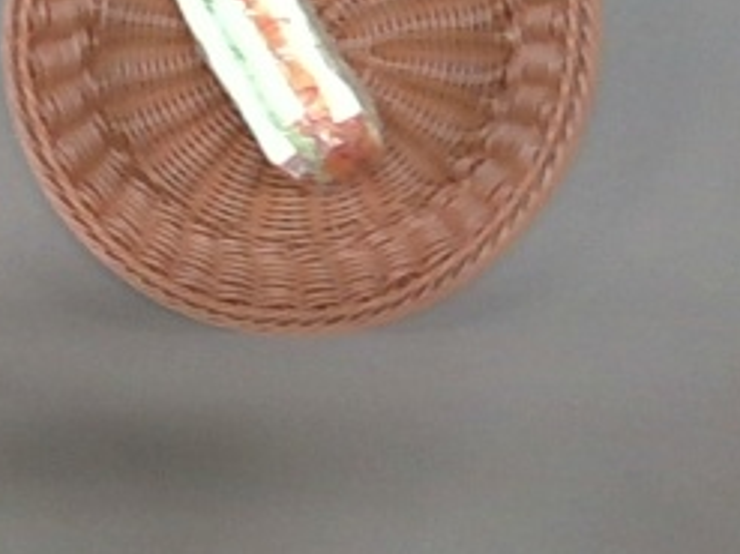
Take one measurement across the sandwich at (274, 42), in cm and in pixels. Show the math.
Physical size ≈ 5.1 cm
Opposite edges: (216, 79), (310, 20)
Size in the image = √((310 - 216)² + (79 - 20)²) = 111 px
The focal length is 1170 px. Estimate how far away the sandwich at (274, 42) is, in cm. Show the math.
Distance from the camera = focal length × physical size / size in the image = 1170 × 5.1 / 111 = 53.8 cm
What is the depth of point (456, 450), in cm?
69.1
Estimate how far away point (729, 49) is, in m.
0.614
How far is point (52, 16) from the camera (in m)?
0.596
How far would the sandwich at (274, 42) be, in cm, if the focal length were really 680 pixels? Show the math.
Distance from the camera = focal length × physical size / size in the image = 680 × 5.1 / 111 = 31.2 cm
